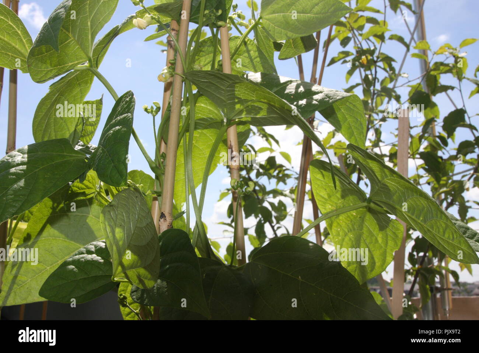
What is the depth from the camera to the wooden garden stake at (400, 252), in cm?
64.0
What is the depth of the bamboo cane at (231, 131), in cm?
44.1
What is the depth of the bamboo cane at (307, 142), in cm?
57.6
